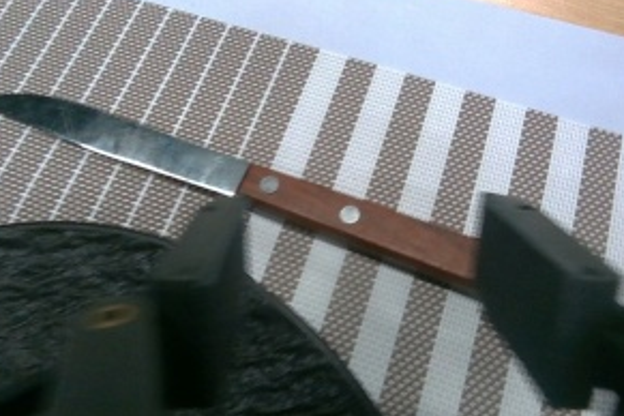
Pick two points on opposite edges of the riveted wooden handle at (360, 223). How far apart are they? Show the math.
Actual size ~ 1.5 cm
Edges: (352, 245), (369, 201)
Apparent size = sqrt((369 - 352)**2 + (245 - 201)**2) = 47 px
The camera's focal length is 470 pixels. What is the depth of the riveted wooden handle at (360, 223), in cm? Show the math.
Distance = focal length * actual size / apparent size = 470 * 1.5 / 47 = 15.0 cm
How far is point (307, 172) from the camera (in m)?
0.16
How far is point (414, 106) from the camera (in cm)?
16.8
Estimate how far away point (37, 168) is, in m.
0.16
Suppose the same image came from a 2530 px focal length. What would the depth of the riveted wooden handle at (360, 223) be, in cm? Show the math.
Distance = focal length * actual size / apparent size = 2530 * 1.5 / 47 = 80.7 cm
